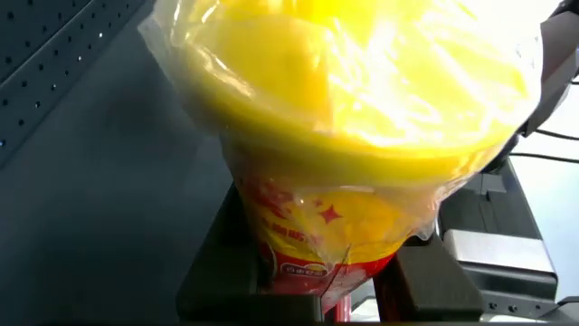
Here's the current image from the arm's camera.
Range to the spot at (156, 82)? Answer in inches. 12.8in
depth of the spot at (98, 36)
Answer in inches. 13.2in
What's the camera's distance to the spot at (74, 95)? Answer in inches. 12.0in
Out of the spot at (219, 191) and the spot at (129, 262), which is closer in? the spot at (129, 262)
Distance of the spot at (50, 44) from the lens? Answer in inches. 11.0in
